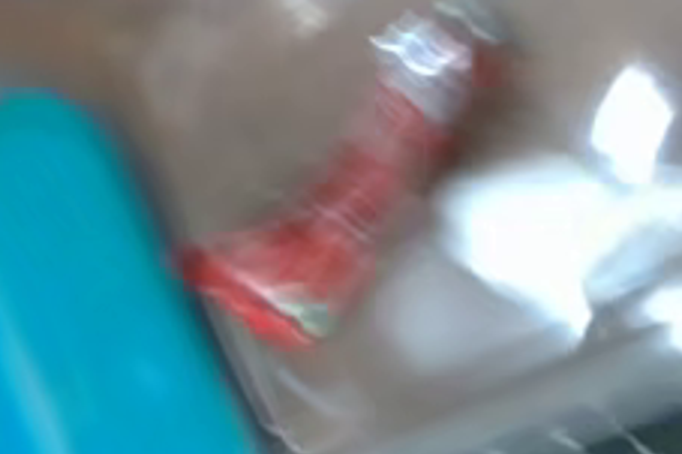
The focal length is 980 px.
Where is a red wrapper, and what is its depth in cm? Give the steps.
Pixel: (277, 272)
Edge pixels: (237, 316), (484, 34)
Span in pixels = √((484 − 237)² + (316 − 34)²) = 375 px
Real span ≈ 12.5 cm
Distance = focal length × real span / span in pixels = 980 × 12.5 / 375 = 32.7 cm
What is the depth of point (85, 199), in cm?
36.5
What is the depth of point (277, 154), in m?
0.340
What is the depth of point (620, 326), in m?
0.297
